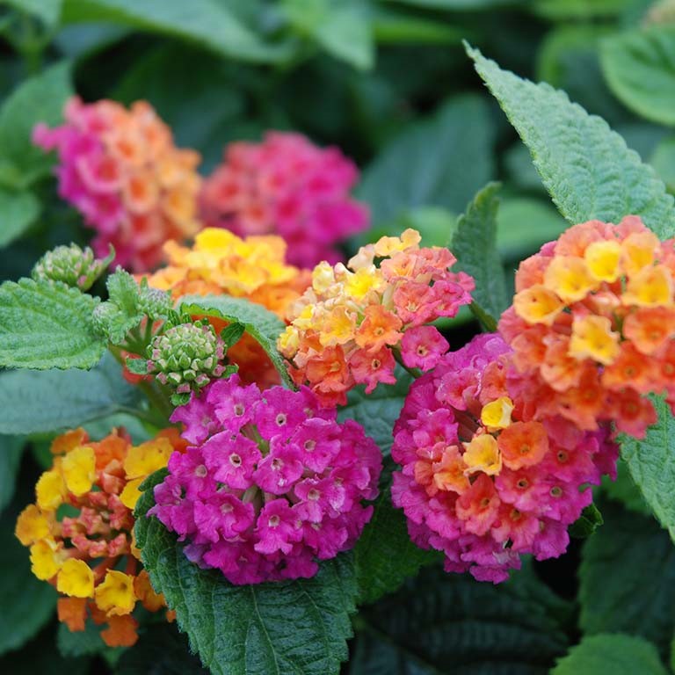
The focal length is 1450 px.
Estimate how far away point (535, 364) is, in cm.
22.3
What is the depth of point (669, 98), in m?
0.380
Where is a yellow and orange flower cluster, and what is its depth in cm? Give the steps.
Position in the image: (95, 529)
Edges: (98, 441), (104, 640)
Span in pixels = √((104 − 98)² + (640 − 441)²) = 199 px
True span ≈ 3.6 cm
Depth = focal length × true span / span in pixels = 1450 × 3.6 / 199 = 26.2 cm
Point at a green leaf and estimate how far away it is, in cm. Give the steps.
Position in the image: (482, 251)
Edges: (475, 195), (493, 318)
Span in pixels = √((493 − 475)² + (318 − 195)²) = 124 px
True span ≈ 2.4 cm
Depth = focal length × true span / span in pixels = 1450 × 2.4 / 124 = 28.1 cm
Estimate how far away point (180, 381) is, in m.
0.245
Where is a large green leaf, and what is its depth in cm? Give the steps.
Position in the image: (462, 628)
Edges: (357, 635), (568, 620)
Span in pixels = √((568 − 357)² + (635 − 620)²) = 212 px
True span ≈ 4.5 cm
Depth = focal length × true span / span in pixels = 1450 × 4.5 / 212 = 30.8 cm
